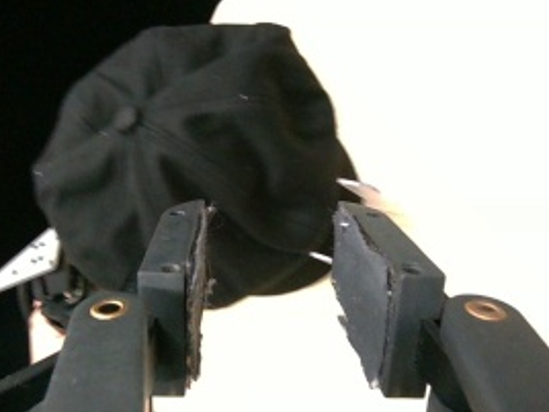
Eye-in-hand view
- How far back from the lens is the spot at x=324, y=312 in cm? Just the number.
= 41.9
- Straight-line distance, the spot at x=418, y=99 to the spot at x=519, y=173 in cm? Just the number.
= 12.0
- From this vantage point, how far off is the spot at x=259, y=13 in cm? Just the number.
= 65.1
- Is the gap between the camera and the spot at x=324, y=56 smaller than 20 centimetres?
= No.
